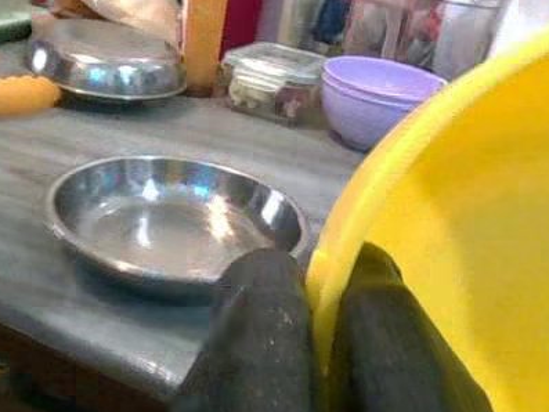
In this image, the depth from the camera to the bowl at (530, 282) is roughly 13.4 centimetres.
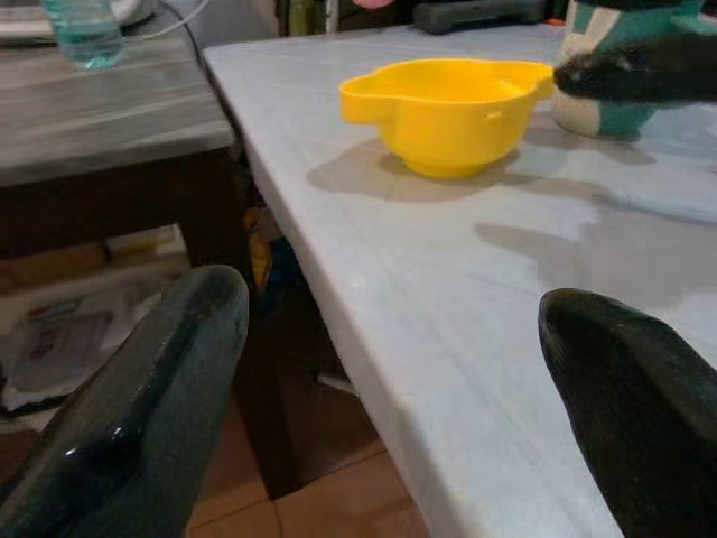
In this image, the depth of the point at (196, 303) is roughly 7.9 centimetres.
